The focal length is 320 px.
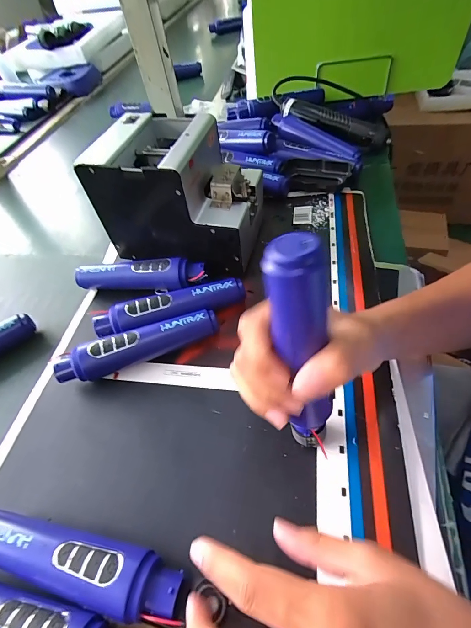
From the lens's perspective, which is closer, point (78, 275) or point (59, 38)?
point (78, 275)

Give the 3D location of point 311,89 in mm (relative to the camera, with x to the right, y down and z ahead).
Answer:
(146, -432, 622)

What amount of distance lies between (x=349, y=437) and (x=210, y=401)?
0.13m

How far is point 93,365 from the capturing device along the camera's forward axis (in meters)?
0.33

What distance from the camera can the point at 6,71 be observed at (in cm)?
100.2

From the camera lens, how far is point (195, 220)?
1.208 feet

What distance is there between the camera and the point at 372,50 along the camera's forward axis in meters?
0.85

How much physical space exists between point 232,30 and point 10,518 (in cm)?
144.6

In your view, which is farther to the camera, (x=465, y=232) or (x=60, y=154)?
(x=465, y=232)

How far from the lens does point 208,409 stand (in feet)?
1.05

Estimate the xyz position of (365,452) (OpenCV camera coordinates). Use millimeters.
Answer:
(111, 119, 278)

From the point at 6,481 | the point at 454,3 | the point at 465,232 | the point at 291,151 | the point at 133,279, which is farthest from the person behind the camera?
the point at 465,232

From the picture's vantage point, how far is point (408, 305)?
27.9 cm

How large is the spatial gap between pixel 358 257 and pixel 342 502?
284 millimetres

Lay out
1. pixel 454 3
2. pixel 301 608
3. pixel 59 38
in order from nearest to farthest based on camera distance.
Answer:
pixel 301 608 → pixel 454 3 → pixel 59 38

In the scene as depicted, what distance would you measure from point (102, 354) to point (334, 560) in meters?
0.26

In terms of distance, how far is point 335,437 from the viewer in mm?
286

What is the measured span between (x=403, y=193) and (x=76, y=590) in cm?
159.8

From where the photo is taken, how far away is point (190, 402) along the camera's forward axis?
32.7 centimetres

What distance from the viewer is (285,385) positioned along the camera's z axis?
206mm

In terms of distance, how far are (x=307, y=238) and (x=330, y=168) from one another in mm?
401

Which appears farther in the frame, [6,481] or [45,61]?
[45,61]

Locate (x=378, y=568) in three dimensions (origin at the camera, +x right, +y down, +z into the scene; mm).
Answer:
(77, 137, 175)
